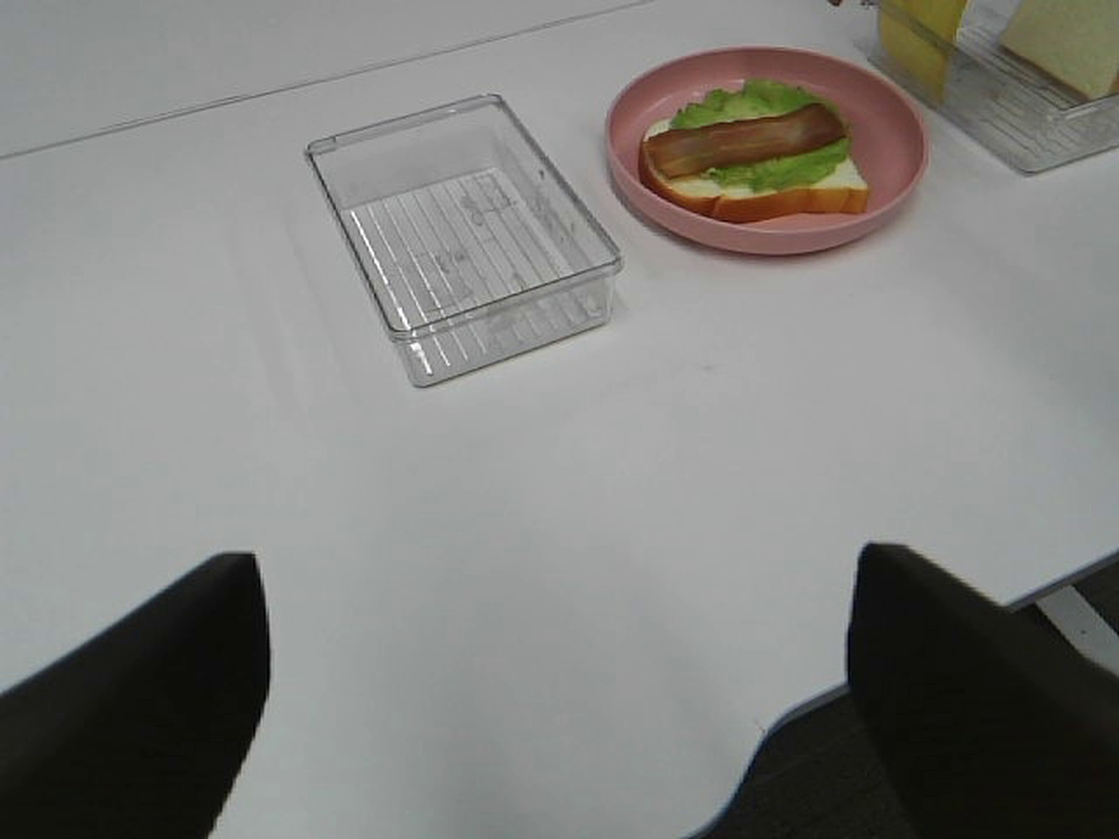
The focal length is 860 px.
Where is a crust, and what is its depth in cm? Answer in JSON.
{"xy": [806, 200], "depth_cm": 54.2}
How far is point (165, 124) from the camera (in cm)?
65.0
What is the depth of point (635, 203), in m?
0.56
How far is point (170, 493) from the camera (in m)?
0.43
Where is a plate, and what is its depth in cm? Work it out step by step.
Location: (887, 126)
Edges: (607, 151), (927, 151)
Size in pixels = 927 - 607 = 320 px
Physical size ≈ 20.3 cm
Depth = focal length × physical size / size in pixels = 860 × 20.3 / 320 = 54.6 cm
